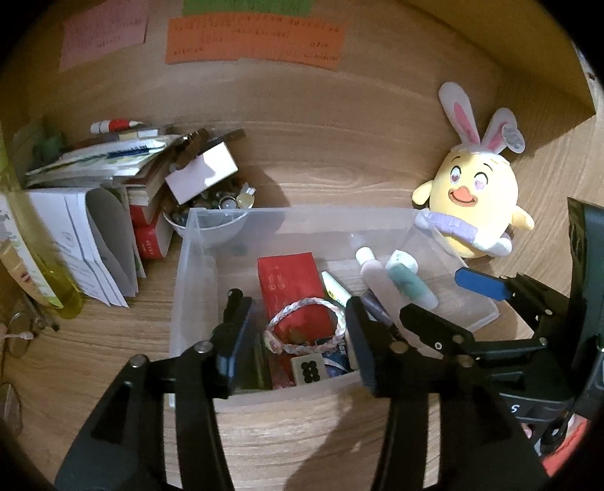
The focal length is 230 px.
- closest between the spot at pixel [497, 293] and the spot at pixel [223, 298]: the spot at pixel [497, 293]
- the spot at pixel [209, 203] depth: 229 mm
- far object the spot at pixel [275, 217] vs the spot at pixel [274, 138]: the spot at pixel [274, 138]
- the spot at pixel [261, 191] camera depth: 312 mm
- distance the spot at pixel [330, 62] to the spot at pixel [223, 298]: 291 mm
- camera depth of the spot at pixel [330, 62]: 212 mm
